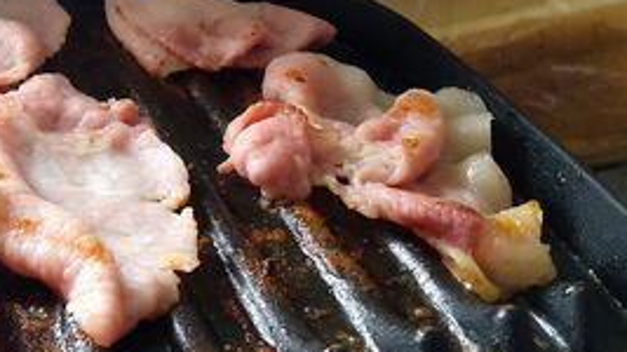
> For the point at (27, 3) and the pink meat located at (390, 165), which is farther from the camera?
the point at (27, 3)
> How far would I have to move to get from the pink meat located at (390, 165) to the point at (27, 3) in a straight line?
13.8 centimetres
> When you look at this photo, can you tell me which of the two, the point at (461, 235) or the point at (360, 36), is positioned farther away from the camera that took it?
the point at (360, 36)
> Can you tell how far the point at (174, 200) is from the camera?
49.3 centimetres
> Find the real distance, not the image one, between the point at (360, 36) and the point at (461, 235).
13.1 centimetres
